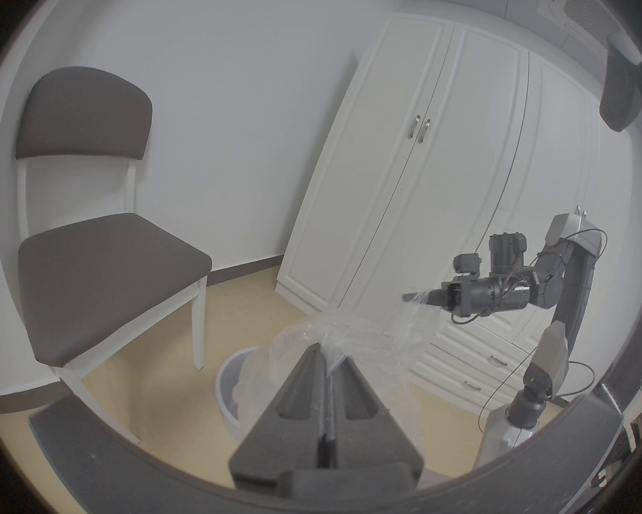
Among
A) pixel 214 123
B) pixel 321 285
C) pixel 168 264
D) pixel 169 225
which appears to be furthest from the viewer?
pixel 321 285

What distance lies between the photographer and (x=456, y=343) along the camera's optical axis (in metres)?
0.656

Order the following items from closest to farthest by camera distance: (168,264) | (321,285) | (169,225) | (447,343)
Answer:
(168,264) → (169,225) → (447,343) → (321,285)

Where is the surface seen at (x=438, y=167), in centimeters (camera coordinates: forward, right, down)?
(60.8, 46.1, -34.9)

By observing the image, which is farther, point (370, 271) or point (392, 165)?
point (370, 271)

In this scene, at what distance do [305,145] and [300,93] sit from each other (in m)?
0.305

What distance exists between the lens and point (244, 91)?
1.778 feet

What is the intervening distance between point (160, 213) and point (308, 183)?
0.903m

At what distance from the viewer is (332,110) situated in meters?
0.996

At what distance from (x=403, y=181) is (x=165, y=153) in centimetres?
88.2

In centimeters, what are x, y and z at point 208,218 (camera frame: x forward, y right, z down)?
(73.8, -49.8, -16.6)

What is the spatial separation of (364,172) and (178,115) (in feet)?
2.436

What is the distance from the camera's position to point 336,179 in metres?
0.818

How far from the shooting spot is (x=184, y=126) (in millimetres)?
456

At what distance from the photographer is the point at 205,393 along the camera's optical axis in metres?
0.454

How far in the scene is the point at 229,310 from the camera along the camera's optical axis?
834mm

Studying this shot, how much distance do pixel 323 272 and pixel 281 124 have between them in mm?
773

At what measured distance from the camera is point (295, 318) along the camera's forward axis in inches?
38.36

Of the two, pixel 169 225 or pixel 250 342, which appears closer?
pixel 169 225

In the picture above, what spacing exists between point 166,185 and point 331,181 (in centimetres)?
68.0

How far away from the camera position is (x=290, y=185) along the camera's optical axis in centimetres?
109.0

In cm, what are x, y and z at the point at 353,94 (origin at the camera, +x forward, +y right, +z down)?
(69.8, 15.1, -77.2)

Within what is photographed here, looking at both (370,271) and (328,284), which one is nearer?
(370,271)
